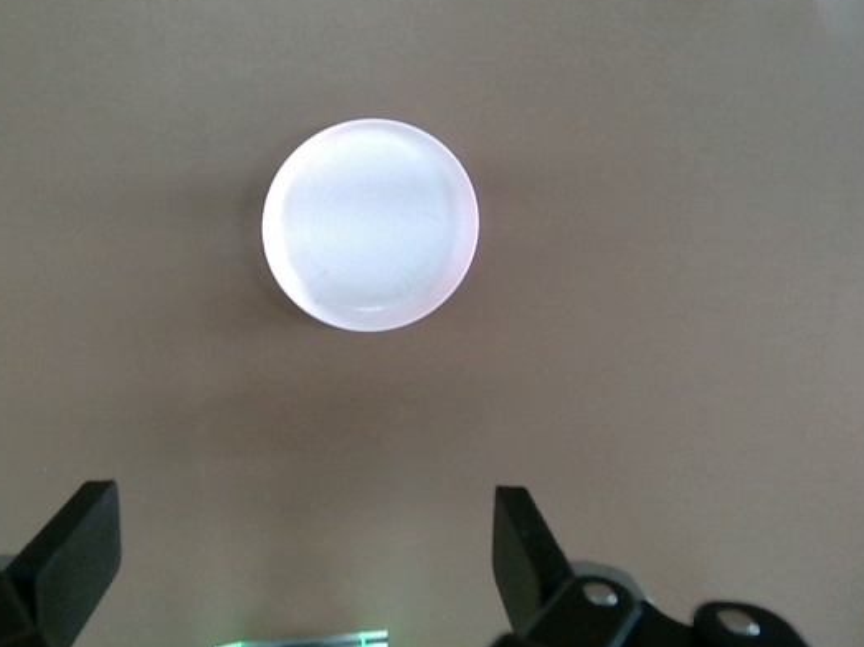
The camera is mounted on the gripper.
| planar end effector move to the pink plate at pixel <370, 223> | Right: 2.9 cm, up: 5.2 cm |
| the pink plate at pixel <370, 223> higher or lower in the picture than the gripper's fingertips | Higher |
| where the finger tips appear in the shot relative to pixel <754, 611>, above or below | Above |
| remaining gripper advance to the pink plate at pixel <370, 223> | 40.6 cm |
